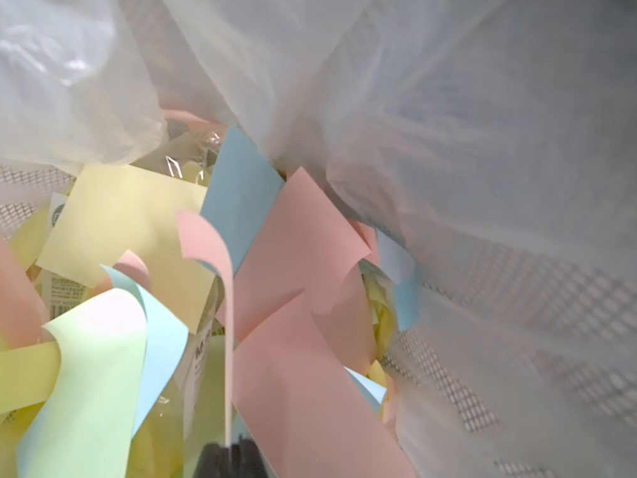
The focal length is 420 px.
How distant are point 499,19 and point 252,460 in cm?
7.4

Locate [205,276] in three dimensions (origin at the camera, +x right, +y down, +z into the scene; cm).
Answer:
(-4.2, 1.3, 15.0)

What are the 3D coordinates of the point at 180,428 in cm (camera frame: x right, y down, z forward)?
(-4.9, 6.2, 14.4)

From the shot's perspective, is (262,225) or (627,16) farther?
(262,225)

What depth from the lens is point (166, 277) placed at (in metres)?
0.15

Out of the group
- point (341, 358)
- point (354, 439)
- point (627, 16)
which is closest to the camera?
point (627, 16)

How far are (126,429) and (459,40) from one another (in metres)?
0.11

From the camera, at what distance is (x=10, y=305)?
0.14m

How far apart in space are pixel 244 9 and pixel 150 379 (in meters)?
0.09

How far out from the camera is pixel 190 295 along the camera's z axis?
0.15m

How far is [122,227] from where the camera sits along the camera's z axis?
0.16 m

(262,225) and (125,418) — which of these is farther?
(262,225)

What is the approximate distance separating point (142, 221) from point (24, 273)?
0.171 feet

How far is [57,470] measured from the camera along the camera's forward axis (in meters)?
0.12

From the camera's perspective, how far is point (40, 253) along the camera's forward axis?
159 mm

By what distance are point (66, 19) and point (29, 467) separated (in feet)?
0.44

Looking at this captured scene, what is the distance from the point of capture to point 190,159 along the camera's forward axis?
167 mm

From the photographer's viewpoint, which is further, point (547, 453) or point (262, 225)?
point (262, 225)

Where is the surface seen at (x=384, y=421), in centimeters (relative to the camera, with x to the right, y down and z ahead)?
(2.3, 6.6, 17.9)

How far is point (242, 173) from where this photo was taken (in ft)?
0.53

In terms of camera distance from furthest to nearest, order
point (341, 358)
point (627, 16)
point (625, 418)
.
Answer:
point (341, 358)
point (625, 418)
point (627, 16)

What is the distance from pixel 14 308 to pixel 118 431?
7.4 centimetres

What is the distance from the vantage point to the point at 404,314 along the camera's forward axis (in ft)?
0.56
